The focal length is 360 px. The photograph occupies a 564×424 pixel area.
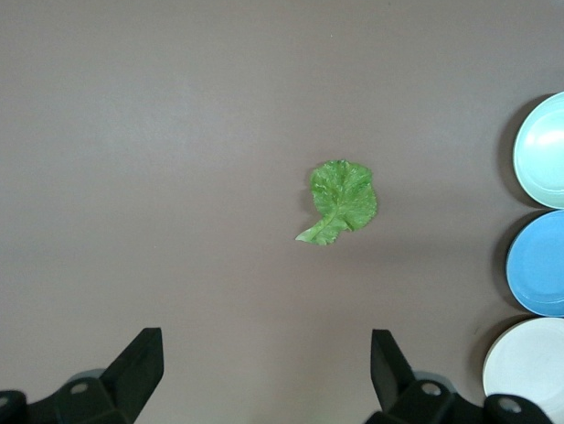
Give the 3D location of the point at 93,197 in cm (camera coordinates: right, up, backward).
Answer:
(-32.9, 2.6, -62.4)

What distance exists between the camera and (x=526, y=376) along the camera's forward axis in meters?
0.661

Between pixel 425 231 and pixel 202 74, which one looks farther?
pixel 425 231

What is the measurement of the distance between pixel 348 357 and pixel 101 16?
73.2cm

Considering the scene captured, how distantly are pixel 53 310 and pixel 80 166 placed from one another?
27.5 cm

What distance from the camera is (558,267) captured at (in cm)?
62.5

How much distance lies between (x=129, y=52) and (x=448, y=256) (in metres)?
0.654

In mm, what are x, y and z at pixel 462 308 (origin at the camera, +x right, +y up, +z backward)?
(337, -179, -650)

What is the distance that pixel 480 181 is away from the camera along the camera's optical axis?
61.5cm

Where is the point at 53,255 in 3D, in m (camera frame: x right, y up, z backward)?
(-0.411, -0.077, -0.640)

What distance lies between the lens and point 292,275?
643 mm

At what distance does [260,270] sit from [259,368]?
7.64 inches

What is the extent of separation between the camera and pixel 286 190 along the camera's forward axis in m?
0.620

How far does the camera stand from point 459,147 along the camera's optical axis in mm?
607

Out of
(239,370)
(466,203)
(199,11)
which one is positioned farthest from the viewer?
(239,370)

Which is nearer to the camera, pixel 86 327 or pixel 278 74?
pixel 278 74

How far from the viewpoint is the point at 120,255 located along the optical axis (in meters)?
0.639

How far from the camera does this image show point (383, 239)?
2.073 feet

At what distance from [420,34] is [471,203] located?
301mm

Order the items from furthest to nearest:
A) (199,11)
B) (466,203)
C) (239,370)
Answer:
(239,370) → (466,203) → (199,11)

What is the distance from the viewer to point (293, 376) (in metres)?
0.673

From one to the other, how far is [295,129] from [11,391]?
1.788 feet

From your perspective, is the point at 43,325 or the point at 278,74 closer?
the point at 278,74
